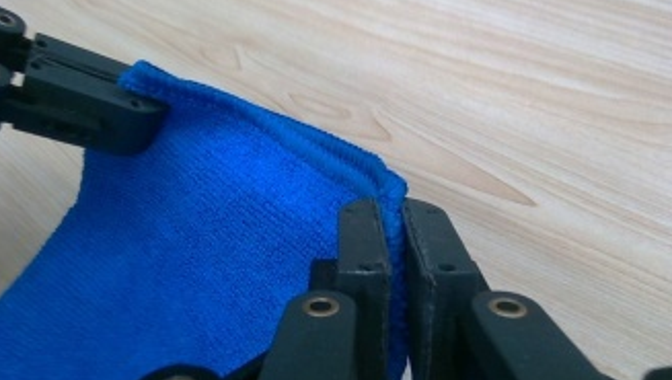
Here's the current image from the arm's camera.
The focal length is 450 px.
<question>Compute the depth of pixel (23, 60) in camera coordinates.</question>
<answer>0.139 metres.</answer>
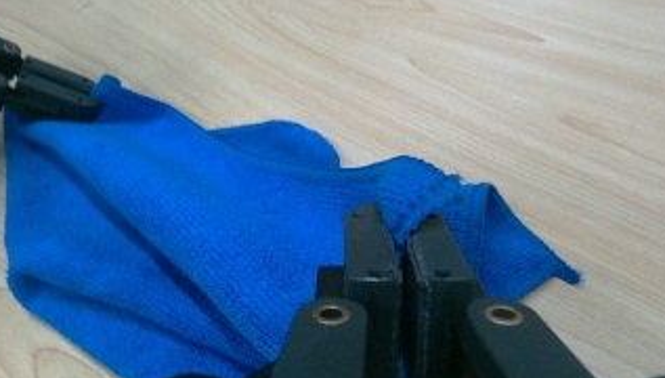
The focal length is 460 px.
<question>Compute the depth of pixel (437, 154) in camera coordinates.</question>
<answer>0.216 metres.</answer>
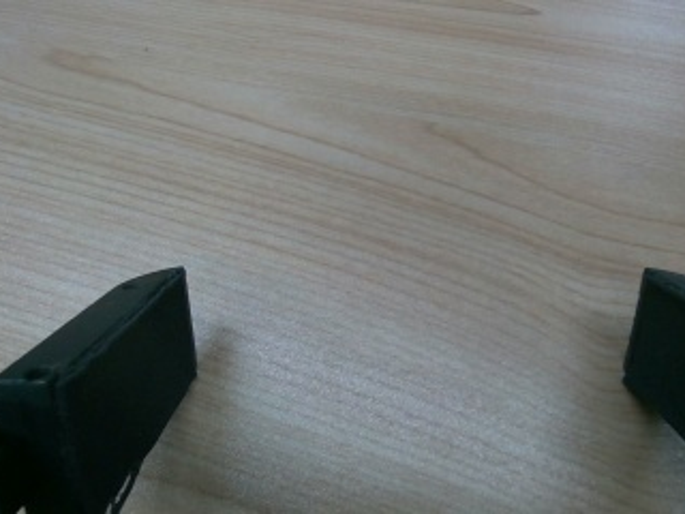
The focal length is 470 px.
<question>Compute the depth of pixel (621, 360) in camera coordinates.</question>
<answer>0.095 metres.</answer>
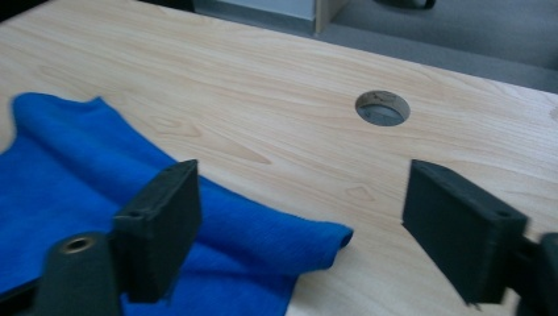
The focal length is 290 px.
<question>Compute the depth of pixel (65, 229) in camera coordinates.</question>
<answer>0.202 metres.</answer>
